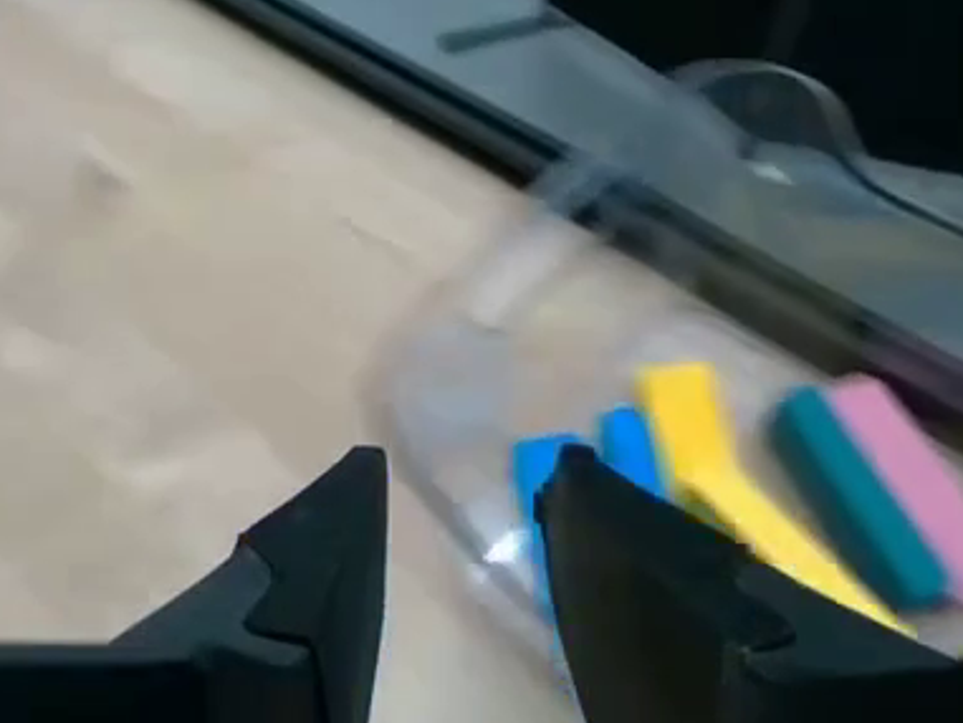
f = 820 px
Q1. Would the pink block located at 961,534 need to move right to be level horizontally with the gripper, the gripper staying put? Return a boolean.
A1. false

Q2. is the long yellow block located at 681,405 down or up from the pink block located at 961,534 in the photo? one word answer
A2. up

Q3. Based on the image, should the gripper go right or left to line up with the long yellow block located at 681,405?
A3. right

